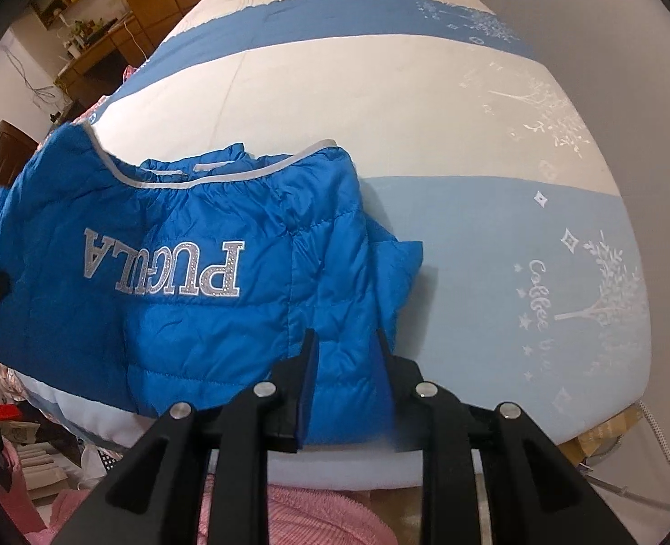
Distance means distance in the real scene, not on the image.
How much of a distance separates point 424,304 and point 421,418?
0.620ft

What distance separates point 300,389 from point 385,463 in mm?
202

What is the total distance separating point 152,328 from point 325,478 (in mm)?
208

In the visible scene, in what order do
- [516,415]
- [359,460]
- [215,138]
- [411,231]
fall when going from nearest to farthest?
[516,415]
[359,460]
[411,231]
[215,138]

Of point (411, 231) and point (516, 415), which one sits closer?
point (516, 415)

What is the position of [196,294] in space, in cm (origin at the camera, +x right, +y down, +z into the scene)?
(-11.4, 1.8, 21.2)

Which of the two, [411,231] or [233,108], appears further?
[233,108]

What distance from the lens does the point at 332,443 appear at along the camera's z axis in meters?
0.194

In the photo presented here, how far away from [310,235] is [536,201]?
268 mm

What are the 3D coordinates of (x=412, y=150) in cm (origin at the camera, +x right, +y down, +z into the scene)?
(8.9, -14.1, 29.5)

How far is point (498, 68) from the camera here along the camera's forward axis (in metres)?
0.341

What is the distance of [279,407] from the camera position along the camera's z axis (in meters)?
0.072

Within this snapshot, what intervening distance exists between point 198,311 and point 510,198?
1.108 feet

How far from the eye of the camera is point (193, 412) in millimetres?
63

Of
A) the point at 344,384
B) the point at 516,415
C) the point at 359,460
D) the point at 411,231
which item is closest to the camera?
the point at 516,415

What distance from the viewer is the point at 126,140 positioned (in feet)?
1.215

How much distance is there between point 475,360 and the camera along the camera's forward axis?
0.230 meters

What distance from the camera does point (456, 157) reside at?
0.289m

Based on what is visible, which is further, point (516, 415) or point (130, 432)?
point (130, 432)

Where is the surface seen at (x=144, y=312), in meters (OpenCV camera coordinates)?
(-0.174, 0.036, 0.212)

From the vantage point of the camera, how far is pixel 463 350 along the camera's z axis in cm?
23.4

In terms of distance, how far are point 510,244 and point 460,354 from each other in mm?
129

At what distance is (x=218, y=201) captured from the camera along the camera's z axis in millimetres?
233
